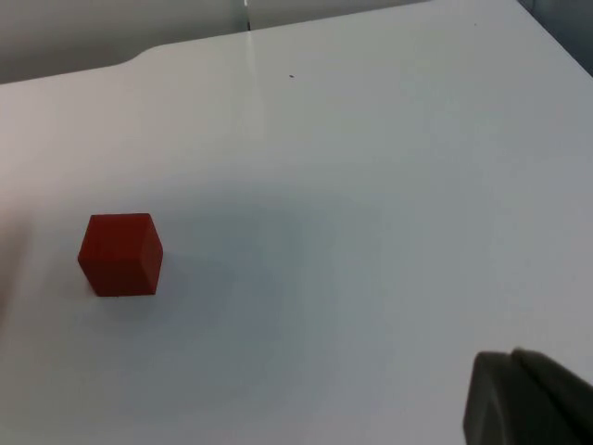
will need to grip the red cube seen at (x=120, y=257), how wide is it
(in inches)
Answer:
2.9 inches
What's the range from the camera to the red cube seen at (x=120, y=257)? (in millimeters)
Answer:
445 millimeters
